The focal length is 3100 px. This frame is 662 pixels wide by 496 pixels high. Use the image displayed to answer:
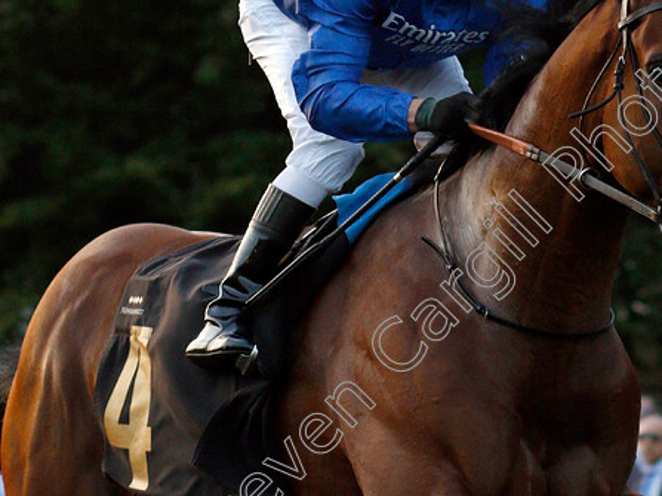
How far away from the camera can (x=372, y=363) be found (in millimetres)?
7118

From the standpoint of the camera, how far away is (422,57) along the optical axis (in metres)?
8.15

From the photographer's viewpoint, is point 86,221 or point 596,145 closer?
point 596,145

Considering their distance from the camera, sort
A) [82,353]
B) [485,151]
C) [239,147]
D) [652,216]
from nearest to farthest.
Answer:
[652,216], [485,151], [82,353], [239,147]

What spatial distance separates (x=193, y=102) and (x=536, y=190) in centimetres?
1432

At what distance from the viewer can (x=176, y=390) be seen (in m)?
8.13

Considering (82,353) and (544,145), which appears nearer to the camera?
(544,145)

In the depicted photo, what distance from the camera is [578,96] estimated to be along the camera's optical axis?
670cm

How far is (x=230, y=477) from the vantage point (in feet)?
25.3

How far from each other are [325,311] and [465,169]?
0.53 m

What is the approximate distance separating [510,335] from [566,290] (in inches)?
6.3

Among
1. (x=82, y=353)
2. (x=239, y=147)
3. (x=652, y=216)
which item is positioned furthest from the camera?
(x=239, y=147)

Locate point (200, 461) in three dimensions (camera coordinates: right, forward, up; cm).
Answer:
(-32, 773, -53)

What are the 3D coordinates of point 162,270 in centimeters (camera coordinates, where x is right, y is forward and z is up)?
(-48, 885, -6)

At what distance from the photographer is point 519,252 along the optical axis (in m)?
6.91

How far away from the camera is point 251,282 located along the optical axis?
7.86 m

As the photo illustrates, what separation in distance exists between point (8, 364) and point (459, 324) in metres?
3.47

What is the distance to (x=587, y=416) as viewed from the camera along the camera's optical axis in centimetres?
688

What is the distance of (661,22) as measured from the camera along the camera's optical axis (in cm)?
627

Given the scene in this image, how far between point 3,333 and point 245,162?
76.2 inches

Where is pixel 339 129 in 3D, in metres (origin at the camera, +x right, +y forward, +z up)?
(0.02, 7.22, 0.28)

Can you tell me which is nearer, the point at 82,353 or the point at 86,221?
the point at 82,353

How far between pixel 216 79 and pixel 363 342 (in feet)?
42.6
